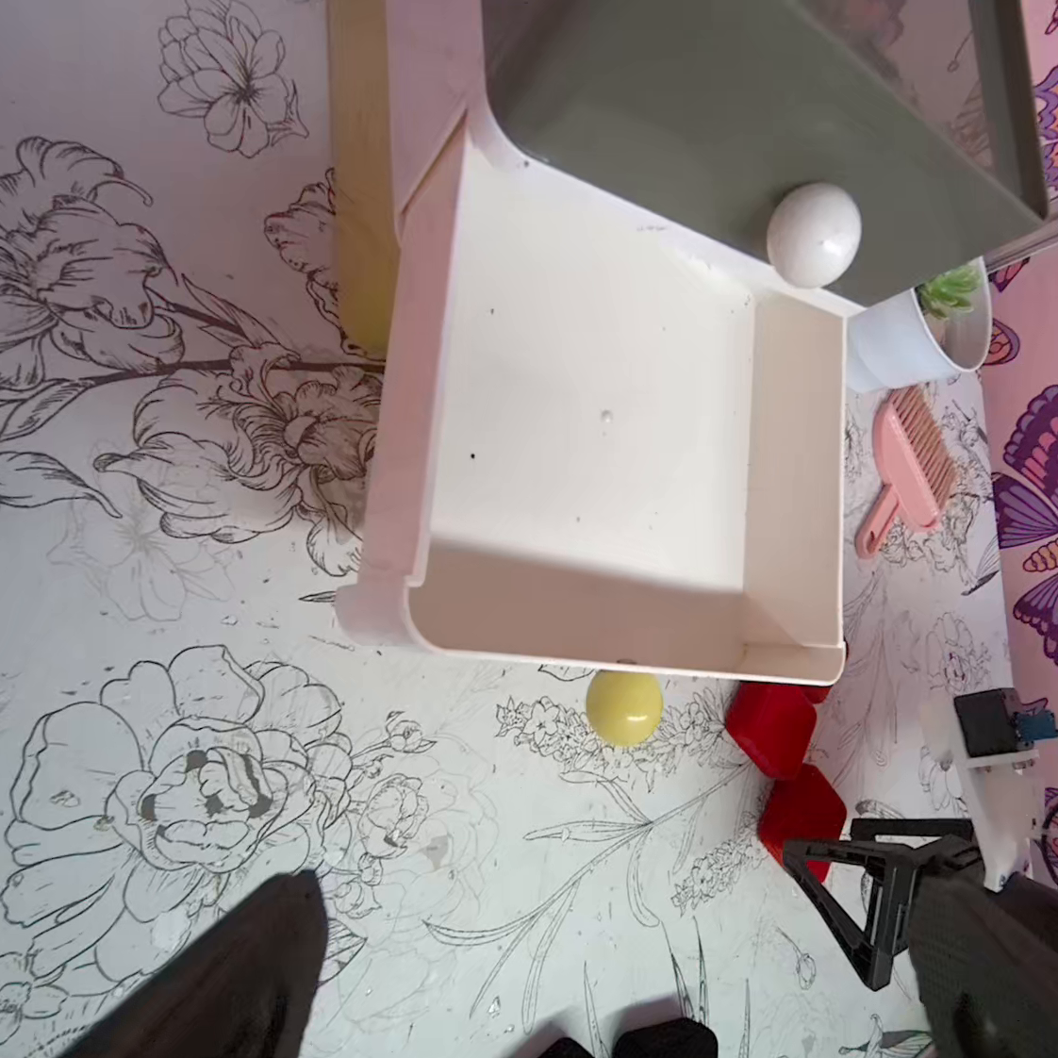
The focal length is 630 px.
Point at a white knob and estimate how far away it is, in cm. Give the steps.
Location: (813, 233)
Edge pixels: (768, 235), (860, 235)
Apparent span = 860 − 768 = 92 px
Real span ≈ 2.7 cm
Depth = focal length × real span / apparent span = 630 × 2.7 / 92 = 18.5 cm
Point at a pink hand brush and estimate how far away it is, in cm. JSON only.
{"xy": [913, 461], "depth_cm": 57.9}
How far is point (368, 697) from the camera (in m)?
0.28
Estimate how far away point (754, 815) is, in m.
0.41
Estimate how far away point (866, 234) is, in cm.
21.8
